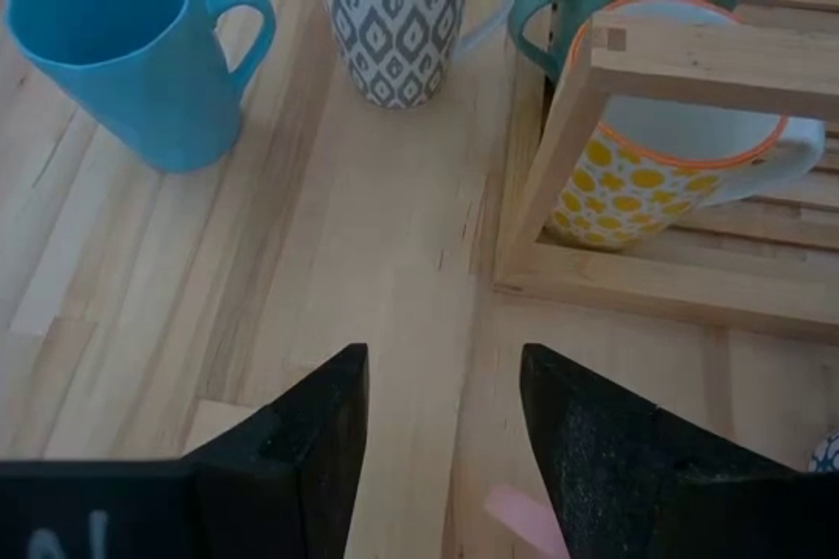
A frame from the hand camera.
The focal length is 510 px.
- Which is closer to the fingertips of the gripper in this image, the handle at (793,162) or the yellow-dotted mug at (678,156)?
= yellow-dotted mug
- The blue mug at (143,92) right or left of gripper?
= left
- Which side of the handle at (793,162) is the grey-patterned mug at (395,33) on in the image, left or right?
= left
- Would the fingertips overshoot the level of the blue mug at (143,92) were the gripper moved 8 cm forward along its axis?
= No.
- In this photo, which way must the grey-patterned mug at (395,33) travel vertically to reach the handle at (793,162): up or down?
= down
